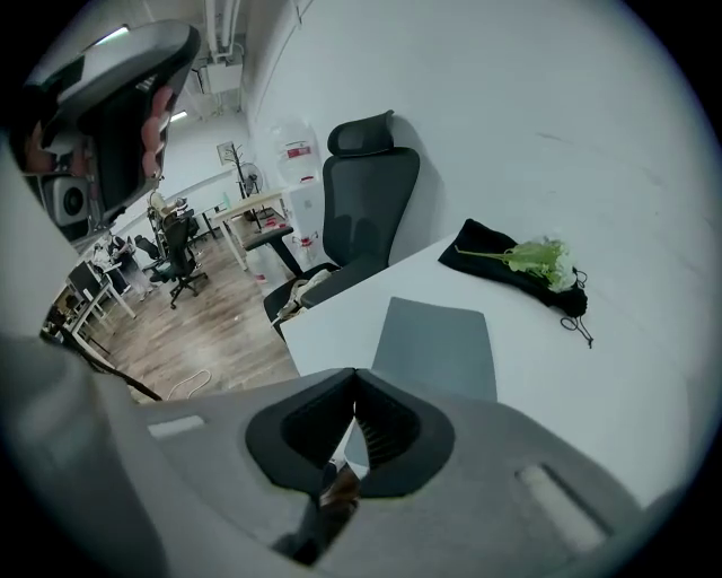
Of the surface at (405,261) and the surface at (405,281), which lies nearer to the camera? The surface at (405,281)
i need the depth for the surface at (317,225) 1287 mm
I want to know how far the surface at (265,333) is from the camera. 1210 mm
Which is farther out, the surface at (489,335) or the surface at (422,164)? The surface at (422,164)
